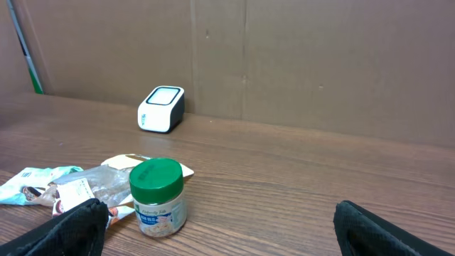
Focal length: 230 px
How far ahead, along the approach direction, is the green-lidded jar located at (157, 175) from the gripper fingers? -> The green-lidded jar located at (157, 175) is 0.164 m ahead.
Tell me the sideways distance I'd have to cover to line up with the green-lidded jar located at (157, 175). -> 0.086 m to the left, roughly.
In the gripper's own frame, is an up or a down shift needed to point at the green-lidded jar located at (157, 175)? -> To aim directly at the green-lidded jar located at (157, 175), the end effector must shift, in its own frame, down.
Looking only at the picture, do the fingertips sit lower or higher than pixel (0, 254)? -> In the picture, the fingertips appear higher than pixel (0, 254).
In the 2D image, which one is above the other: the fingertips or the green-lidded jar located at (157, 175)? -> The green-lidded jar located at (157, 175) appears above the fingertips in the 2D image.
